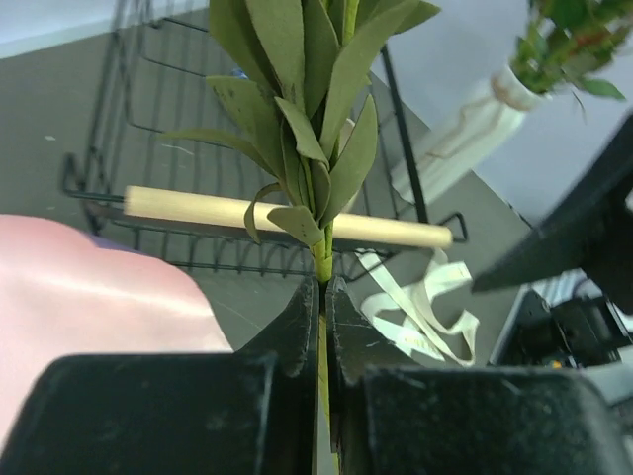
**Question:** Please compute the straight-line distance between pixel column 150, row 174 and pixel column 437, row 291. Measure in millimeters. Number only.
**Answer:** 414

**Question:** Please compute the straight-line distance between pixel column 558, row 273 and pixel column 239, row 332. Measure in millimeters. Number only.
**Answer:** 311

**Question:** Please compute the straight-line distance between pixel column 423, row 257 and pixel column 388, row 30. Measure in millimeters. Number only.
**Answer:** 511

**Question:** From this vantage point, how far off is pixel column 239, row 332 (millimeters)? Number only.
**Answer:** 422

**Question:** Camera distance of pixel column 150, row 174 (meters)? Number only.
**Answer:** 0.45

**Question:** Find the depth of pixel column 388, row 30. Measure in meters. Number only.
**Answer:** 0.10

